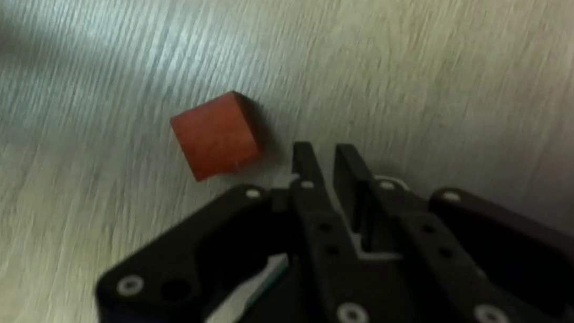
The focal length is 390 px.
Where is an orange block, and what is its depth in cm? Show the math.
Pixel: (212, 128)
Edge pixels: (204, 103), (233, 171)
Apparent size = sqrt((233 - 204)^2 + (171 - 103)^2) = 74 px
True size: about 3.9 cm
Depth = focal length * true size / apparent size = 390 * 3.9 / 74 = 20.6 cm
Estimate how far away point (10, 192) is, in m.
0.259
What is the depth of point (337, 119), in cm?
23.6
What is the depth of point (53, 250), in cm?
25.9
